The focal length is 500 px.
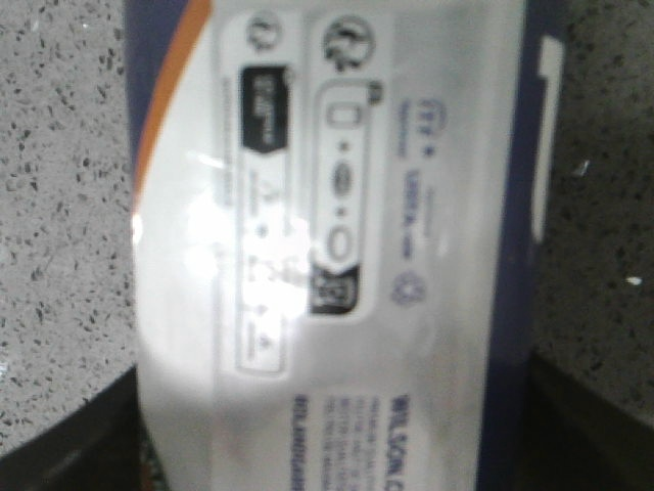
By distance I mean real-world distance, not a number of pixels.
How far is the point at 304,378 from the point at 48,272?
0.120 meters

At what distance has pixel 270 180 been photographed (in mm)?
63

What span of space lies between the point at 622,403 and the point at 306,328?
0.359 ft

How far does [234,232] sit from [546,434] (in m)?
0.062

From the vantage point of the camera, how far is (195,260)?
0.223ft

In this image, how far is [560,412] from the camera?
0.079 meters

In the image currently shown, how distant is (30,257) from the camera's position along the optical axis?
0.155 meters

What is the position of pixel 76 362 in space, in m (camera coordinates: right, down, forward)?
(-0.078, 0.040, 0.159)

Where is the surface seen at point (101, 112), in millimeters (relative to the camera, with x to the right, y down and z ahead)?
(-63, -34, 143)

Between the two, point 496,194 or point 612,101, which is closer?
point 496,194

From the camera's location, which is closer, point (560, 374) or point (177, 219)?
point (177, 219)

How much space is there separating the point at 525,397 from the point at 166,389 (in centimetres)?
6.0

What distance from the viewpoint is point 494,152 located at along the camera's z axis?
0.212 ft

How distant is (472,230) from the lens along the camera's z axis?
0.216 feet

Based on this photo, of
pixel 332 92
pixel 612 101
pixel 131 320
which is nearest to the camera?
pixel 332 92

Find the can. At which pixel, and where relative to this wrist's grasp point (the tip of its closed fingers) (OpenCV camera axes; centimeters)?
[337,205], offset (-0.1, -3.6, -5.4)

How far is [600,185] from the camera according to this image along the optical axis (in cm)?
12.5

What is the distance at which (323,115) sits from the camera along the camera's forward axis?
0.061 m
